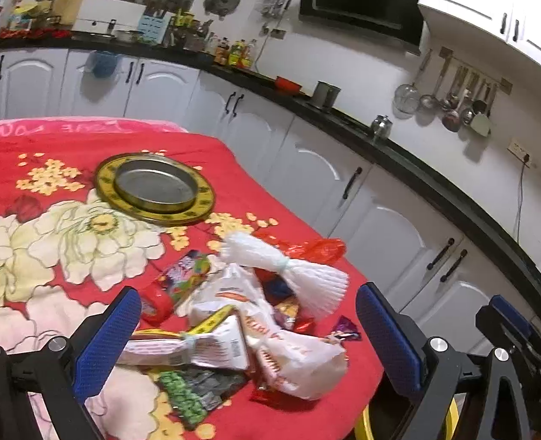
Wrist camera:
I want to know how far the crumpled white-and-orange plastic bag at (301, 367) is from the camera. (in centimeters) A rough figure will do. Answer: About 19 centimeters.
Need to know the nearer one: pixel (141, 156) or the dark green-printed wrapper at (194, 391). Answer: The dark green-printed wrapper at (194, 391).
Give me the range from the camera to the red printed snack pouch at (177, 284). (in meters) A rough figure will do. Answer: About 0.24 meters.
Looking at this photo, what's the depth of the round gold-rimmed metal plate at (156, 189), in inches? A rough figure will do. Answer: About 15 inches.
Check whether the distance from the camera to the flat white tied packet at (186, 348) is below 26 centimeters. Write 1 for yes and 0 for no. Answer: 1
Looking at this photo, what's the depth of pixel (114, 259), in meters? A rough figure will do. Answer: About 0.24 meters.
